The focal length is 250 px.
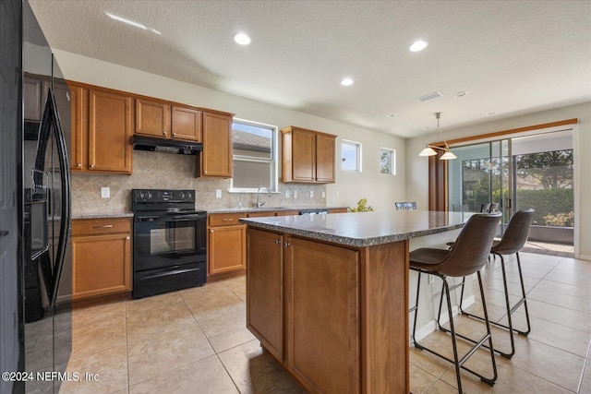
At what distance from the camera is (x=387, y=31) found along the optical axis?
2502 mm

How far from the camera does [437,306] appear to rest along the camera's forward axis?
2.10 metres

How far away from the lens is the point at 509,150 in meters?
5.25

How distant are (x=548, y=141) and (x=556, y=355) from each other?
7120 millimetres

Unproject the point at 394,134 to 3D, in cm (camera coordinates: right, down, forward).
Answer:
(263, -167, 661)

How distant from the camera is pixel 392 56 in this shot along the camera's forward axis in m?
2.95

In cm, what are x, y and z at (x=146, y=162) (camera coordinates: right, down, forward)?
(-196, -45, 328)

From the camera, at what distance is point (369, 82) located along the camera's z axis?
3.62 metres

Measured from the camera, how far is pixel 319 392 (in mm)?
1213

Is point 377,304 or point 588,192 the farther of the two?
point 588,192

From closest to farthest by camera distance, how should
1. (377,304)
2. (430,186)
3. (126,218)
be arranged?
(377,304) < (126,218) < (430,186)

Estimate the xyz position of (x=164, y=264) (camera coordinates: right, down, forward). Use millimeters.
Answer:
(-1520, 784, 2898)

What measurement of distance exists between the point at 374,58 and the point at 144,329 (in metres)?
3.67

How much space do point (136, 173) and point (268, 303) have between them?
2664 mm

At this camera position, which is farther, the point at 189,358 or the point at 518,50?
the point at 518,50

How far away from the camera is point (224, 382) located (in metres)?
1.50

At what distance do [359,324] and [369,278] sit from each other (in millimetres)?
200

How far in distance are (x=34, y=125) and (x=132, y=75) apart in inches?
114

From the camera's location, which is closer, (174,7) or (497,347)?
(497,347)

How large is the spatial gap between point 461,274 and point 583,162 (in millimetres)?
5238

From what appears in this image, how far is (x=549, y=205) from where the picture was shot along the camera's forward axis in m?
6.41

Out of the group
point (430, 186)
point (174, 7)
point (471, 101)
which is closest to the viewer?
point (174, 7)

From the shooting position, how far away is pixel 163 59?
3.01 meters
